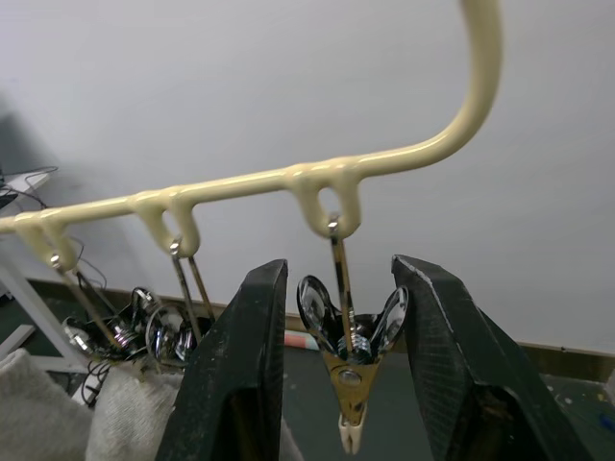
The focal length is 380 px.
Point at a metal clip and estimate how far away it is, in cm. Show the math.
Location: (353, 341)
Endpoints: (303, 320), (387, 350)
Span in pixels = sqrt((387 - 303)^2 + (350 - 320)^2) = 89 px
Real span ≈ 2.3 cm
Distance from the camera = focal length * real span / span in pixels = 380 * 2.3 / 89 = 9.8 cm
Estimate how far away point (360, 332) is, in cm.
10.3
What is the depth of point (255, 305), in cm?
7.6
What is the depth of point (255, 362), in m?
0.063
